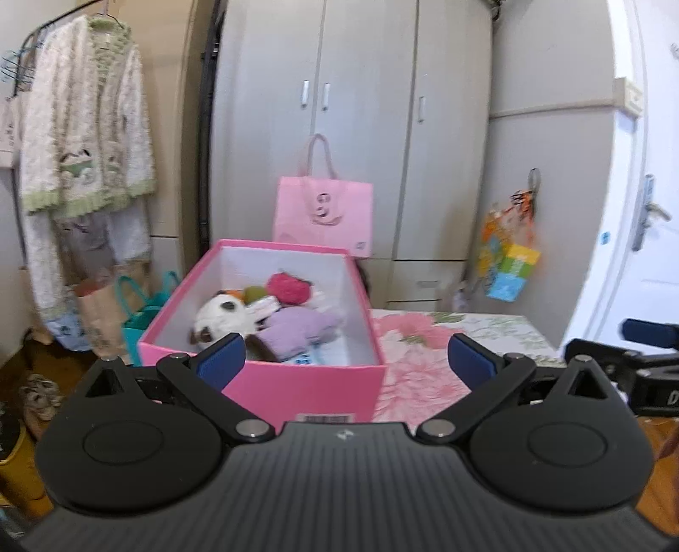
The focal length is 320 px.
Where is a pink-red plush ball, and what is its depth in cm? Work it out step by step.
Pixel: (287, 289)
Opposite edges: (267, 281), (309, 298)
Size in pixels = √((309 − 267)² + (298 − 281)²) = 45 px
True size ≈ 6.4 cm
Depth = focal length × true size ÷ size in pixels = 320 × 6.4 ÷ 45 = 45.5 cm
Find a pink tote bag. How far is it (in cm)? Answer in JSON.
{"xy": [325, 217], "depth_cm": 101.4}
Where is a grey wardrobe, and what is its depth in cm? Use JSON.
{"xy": [361, 106], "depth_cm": 101.4}
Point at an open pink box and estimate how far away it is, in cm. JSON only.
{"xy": [297, 387], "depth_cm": 22.8}
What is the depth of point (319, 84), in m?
0.963
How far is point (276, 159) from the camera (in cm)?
103.3
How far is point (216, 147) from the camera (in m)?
0.979
